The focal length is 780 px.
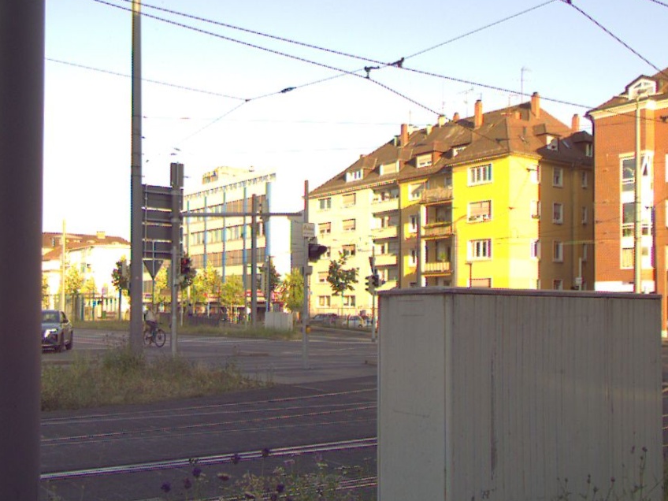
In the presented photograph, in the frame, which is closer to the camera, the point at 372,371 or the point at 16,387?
the point at 372,371

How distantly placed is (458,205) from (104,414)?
66528 mm

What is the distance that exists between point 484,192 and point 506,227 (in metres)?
3.66

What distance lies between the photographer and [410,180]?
82.6 metres

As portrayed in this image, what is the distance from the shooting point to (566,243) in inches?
2997

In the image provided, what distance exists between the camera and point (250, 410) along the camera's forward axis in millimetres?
10592

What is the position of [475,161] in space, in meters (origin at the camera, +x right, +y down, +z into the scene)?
(12.08, -7.56, 73.23)

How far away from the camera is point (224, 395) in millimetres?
12159

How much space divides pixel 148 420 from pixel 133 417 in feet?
0.79

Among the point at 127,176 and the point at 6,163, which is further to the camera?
the point at 127,176

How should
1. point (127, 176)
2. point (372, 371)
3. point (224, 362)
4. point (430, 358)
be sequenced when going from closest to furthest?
point (430, 358)
point (372, 371)
point (224, 362)
point (127, 176)

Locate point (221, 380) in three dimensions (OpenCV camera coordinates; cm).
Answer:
(-209, 229, 1409)

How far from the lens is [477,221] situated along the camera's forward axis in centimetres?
7255

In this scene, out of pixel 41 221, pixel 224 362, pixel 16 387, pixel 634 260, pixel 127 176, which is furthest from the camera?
pixel 634 260

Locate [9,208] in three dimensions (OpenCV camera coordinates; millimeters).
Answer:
(-910, -117, 2060)

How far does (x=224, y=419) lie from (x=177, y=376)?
519 cm

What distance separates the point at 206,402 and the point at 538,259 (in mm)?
65287

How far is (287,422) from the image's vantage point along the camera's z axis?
9597mm

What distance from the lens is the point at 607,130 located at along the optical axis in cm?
6479

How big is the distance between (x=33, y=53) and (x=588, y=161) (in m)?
67.2

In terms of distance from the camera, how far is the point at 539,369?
2990mm

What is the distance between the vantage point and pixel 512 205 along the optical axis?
7140cm

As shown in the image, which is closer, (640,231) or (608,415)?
(608,415)
